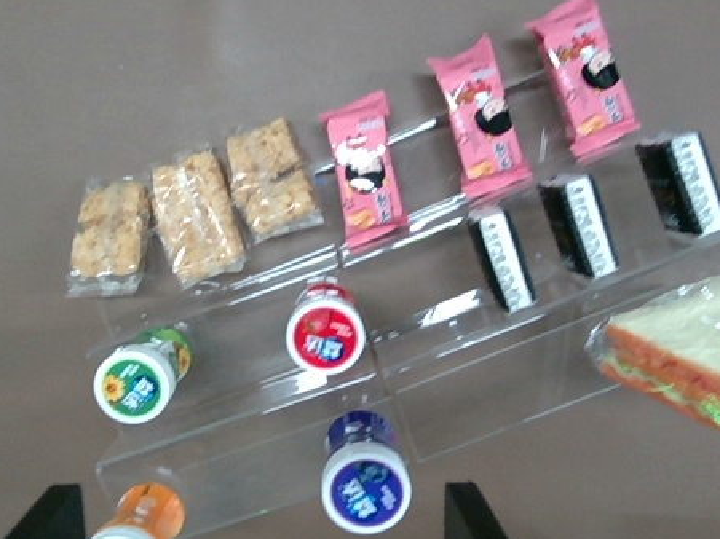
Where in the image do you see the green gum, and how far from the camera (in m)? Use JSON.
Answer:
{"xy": [139, 377], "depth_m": 0.428}

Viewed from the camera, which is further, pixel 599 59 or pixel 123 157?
pixel 123 157

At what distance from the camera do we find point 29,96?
564mm

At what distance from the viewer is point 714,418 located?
1.357ft

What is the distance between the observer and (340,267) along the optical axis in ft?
1.927

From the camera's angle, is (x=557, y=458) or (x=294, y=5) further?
(x=557, y=458)

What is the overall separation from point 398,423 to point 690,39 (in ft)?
1.478

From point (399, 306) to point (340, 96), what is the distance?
0.208 metres

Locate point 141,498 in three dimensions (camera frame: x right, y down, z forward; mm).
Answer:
(-161, 169, 437)

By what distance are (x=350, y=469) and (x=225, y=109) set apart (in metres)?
0.359

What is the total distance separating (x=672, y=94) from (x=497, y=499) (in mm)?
425

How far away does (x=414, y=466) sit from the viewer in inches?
24.63

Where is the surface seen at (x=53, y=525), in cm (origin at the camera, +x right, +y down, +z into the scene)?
(-6.1, 5.1, 11.7)

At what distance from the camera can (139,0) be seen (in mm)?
559

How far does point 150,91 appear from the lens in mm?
569

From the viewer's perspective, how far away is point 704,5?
0.583 m

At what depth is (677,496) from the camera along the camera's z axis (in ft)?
2.104

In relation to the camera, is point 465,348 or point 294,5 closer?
point 294,5
